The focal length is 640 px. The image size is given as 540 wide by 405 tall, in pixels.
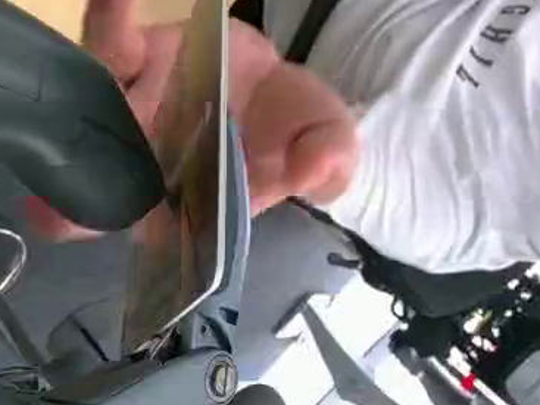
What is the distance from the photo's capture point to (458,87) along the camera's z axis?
2.514ft

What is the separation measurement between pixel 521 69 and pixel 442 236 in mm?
197

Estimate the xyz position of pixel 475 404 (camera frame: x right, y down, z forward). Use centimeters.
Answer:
(53.6, 53.8, 176.9)

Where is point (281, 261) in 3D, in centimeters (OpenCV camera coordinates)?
(4.6, 29.0, 315.4)

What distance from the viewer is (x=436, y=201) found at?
743 mm

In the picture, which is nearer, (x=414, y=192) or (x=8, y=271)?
(x=414, y=192)

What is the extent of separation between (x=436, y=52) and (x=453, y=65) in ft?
0.08

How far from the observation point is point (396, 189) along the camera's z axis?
28.83 inches

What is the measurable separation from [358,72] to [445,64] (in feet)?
0.32

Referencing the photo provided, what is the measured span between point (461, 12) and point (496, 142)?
156mm

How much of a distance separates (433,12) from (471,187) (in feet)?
0.69

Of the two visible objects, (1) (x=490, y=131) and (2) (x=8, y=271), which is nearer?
(1) (x=490, y=131)

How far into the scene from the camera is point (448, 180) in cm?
74.9

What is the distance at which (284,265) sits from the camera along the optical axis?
3.21m

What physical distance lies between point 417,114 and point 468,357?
116.4 cm

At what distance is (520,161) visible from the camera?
29.21 inches

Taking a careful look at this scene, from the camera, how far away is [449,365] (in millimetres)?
1799

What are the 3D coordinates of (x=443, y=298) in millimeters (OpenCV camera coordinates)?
(223, 127, 880)

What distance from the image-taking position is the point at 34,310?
6.506 feet

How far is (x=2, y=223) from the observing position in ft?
5.34
